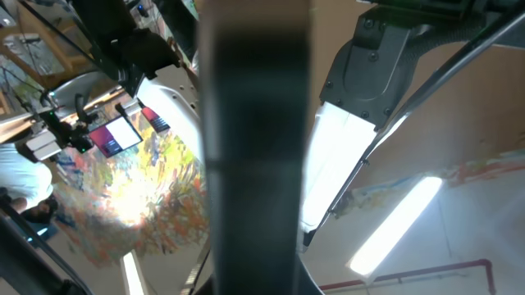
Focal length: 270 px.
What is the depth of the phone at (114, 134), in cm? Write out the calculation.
True span ≈ 25.8 cm
Edge pixels: (108, 122), (122, 150)
Span in pixels = √((122 − 108)² + (150 − 122)²) = 31 px
Distance = focal length × true span ÷ span in pixels = 270 × 25.8 ÷ 31 = 224.7 cm
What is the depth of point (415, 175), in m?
0.96
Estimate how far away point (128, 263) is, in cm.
297.4
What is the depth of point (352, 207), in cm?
253.4
